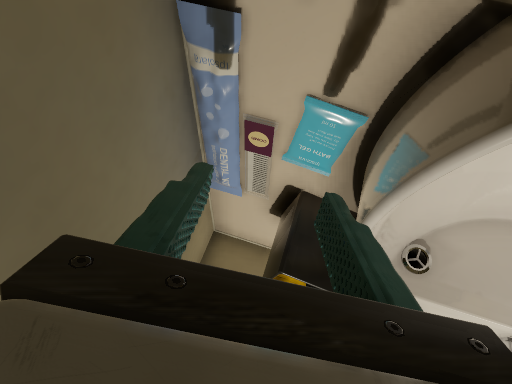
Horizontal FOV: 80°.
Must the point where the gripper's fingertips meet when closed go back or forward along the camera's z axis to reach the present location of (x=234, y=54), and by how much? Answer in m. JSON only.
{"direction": "forward", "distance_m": 0.037}

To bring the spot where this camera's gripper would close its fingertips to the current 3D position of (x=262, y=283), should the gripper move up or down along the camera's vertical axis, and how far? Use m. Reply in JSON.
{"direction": "down", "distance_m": 0.020}

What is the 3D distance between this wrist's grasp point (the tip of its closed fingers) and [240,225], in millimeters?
312

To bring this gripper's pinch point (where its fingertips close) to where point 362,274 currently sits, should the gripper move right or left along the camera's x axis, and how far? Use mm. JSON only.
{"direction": "right", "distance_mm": 33}

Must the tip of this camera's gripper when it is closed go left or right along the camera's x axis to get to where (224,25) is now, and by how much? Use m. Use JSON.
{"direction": "left", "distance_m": 0.027}

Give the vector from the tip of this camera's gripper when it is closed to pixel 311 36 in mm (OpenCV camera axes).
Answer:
(31, -106, 17)

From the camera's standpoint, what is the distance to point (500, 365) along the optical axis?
0.218 ft

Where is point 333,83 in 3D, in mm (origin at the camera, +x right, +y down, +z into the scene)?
(58, -81, 226)

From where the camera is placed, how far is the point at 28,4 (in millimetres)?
113

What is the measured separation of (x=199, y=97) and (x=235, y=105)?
3.3cm

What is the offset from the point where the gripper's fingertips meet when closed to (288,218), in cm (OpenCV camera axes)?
(3.3, 2.9, 17.5)

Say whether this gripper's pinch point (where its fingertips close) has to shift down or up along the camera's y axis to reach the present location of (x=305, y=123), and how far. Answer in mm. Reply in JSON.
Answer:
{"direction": "up", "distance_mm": 62}

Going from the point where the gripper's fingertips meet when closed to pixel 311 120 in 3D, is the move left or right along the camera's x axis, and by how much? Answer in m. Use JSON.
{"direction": "right", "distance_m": 0.041}

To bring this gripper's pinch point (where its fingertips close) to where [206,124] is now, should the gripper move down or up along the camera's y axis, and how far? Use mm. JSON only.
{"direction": "up", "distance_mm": 68}

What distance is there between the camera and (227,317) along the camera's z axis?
61 mm

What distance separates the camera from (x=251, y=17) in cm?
20.4

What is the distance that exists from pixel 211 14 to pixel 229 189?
0.222m

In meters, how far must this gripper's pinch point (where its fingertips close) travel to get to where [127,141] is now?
0.099

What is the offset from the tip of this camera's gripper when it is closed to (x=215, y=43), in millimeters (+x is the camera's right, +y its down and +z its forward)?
(-35, -109, 32)

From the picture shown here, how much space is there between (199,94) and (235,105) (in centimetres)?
3.2
